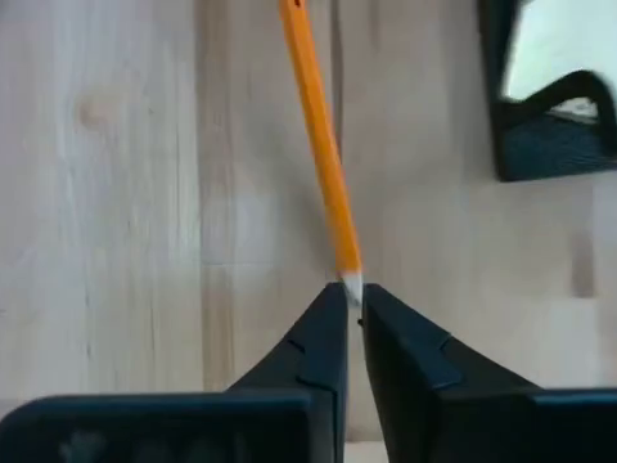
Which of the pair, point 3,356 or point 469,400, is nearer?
point 469,400

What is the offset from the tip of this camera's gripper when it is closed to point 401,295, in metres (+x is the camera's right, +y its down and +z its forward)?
(0.016, 0.002, 0.026)

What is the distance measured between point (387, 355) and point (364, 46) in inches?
3.89

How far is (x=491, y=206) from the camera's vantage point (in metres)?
0.14

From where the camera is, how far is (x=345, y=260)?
129mm

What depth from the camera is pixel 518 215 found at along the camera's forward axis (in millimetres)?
136

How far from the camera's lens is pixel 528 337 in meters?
0.14

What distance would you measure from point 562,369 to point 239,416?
140 millimetres

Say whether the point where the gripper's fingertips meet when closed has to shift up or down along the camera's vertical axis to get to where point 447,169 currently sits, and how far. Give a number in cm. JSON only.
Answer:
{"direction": "up", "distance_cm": 3.9}

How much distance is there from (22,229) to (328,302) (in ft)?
0.34

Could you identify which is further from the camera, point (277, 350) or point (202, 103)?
point (202, 103)

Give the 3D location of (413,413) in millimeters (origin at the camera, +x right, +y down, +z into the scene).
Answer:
(18, 31, 70)

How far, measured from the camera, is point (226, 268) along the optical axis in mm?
133

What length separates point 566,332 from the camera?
0.447 ft

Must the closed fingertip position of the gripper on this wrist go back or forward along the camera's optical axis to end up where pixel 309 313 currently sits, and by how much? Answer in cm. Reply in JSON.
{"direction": "back", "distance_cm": 2.4}

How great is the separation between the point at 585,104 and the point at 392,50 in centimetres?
6.3

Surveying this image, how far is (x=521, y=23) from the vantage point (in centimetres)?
12.8

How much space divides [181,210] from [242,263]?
0.03 m

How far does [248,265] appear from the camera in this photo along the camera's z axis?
0.437 ft

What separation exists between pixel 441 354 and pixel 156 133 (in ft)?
0.35

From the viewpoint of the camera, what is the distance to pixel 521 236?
13.6 cm

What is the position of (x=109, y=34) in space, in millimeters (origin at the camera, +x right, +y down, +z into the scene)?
(-62, -62, 132)

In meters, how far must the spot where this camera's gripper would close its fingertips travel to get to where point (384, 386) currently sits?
0.03

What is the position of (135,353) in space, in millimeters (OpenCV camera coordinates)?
(-54, 38, 132)

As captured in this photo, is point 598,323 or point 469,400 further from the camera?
point 598,323
